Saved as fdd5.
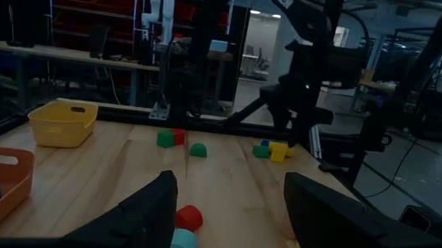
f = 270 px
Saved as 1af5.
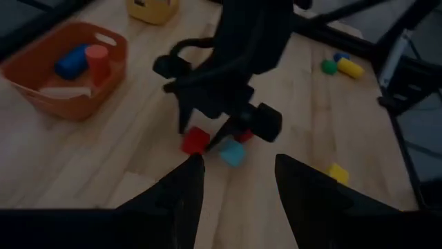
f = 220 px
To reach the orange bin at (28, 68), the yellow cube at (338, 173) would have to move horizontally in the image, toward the left.
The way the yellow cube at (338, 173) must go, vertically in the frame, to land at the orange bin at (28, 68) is up.
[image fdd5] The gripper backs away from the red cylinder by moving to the right.
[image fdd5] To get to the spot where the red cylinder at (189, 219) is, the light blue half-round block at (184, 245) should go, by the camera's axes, 0 centimeters to the right, 2 centimeters up and 5 centimeters forward.
